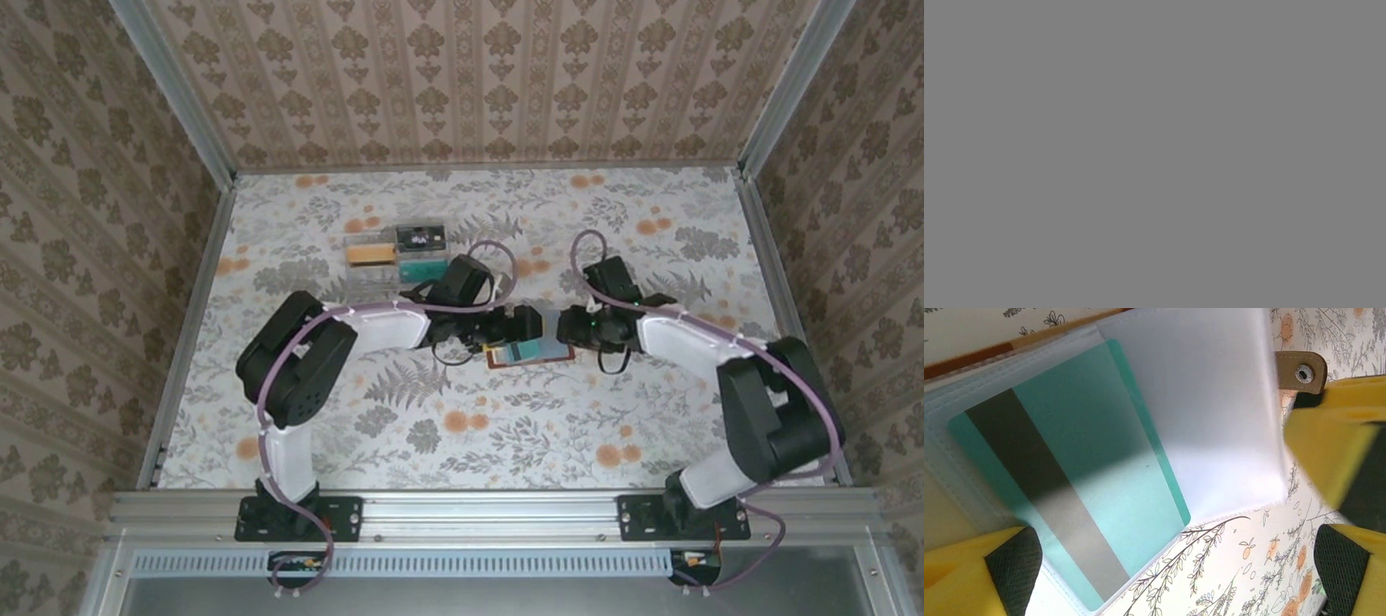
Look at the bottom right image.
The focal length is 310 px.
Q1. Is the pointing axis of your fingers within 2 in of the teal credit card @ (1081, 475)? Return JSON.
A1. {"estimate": true}

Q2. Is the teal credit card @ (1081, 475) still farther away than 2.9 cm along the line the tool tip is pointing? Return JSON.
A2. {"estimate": false}

